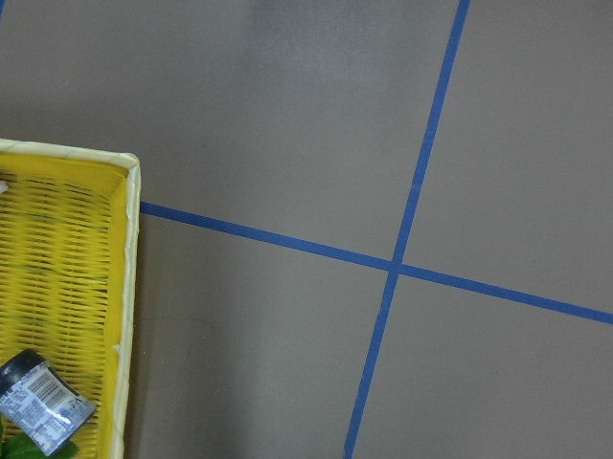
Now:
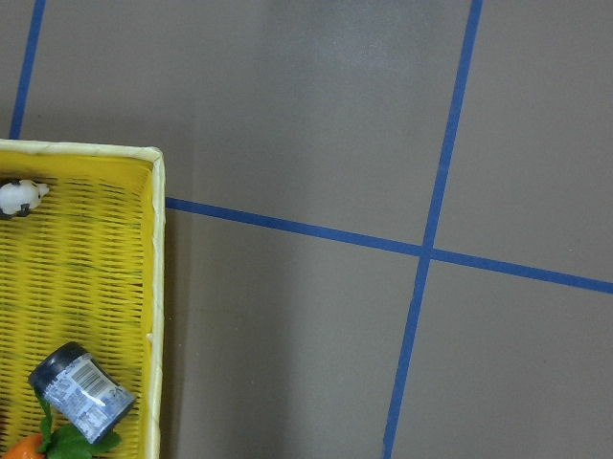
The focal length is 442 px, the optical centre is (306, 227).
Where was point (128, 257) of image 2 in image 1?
[93, 262]
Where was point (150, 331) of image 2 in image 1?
[118, 342]
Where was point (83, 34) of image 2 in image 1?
[51, 21]
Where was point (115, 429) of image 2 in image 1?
[72, 439]
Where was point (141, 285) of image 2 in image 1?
[105, 291]
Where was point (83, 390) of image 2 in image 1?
[41, 401]
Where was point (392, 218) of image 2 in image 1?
[364, 233]
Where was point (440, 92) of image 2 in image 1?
[417, 112]
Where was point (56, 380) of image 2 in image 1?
[10, 391]
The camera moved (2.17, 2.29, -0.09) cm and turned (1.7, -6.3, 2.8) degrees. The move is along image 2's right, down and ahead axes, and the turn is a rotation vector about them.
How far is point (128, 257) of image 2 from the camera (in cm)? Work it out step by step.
Match in image 1: (93, 262)
Lens distortion: small
Corrected for the turn = (93, 262) rotated by (-1.7, 6.3, -2.8) degrees = (152, 282)
Parallax in y = 282 − 257 = 25 px
Pixels from centre = 282 − 227 = 55 px
Depth = (focal length × move down − pixels from centre × move ahead) / parallax = (442 × 2.29 − 55 × (-0.09)) / 25 = (1012.18 − (-4.95)) / 25 = 1017.13 / 25 = 40.7 cm
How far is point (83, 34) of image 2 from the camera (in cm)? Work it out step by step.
Match in image 1: (51, 21)
Lens distortion: small
Corrected for the turn = (51, 21) rotated by (-1.7, 6.3, -2.8) degrees = (106, 58)
Parallax in y = 58 − 34 = 24 px
Pixels from centre = 58 − 227 = -169 px
Depth = (focal length × move down − pixels from centre × move ahead) / parallax = (442 × 2.29 − (-169) × (-0.09)) / 24 = (1012.18 − 15.21) / 24 = 996.97 / 24 = 41.5 cm
